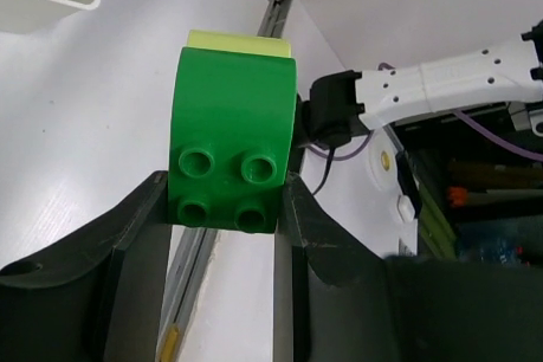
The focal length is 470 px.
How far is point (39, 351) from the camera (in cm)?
5.9
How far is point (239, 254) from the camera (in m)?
0.56
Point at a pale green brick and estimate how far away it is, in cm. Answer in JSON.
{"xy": [238, 44], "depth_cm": 13.8}
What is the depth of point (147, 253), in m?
0.11
